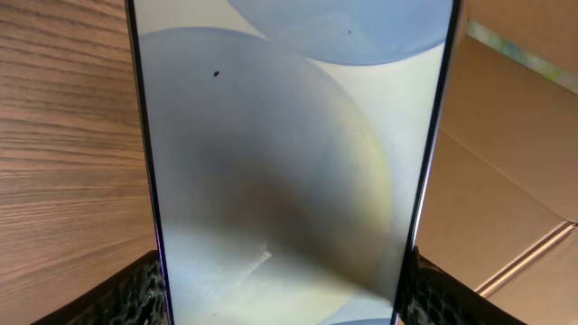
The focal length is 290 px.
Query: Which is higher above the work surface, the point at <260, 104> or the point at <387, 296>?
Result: It's the point at <387, 296>.
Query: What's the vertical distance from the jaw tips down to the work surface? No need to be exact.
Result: The drop is 18 cm.
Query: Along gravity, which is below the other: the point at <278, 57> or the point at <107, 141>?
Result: It's the point at <107, 141>.
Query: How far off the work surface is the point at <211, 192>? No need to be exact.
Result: Its height is 16 cm.
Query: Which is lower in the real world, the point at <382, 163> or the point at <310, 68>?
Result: The point at <310, 68> is lower.
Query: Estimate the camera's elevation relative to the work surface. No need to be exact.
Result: It's 20 cm up.
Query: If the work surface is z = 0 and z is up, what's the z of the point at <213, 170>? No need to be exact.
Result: Its height is 16 cm.
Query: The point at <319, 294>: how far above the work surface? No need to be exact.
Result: Its height is 20 cm.
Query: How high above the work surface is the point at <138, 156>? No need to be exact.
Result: It's 0 cm up.
